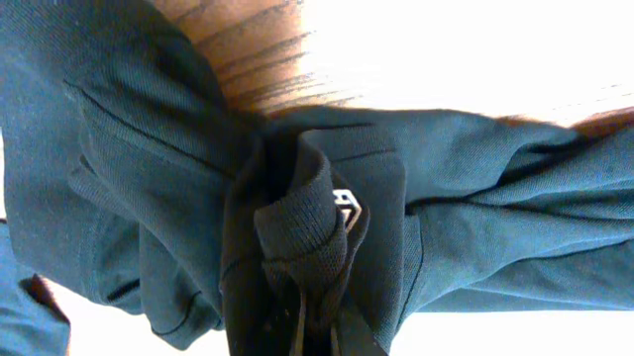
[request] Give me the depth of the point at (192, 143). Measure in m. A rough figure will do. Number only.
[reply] 0.13
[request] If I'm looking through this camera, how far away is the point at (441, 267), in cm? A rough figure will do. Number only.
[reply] 18
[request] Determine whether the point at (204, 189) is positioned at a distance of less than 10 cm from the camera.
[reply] no
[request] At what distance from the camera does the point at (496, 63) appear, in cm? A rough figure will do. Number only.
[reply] 15
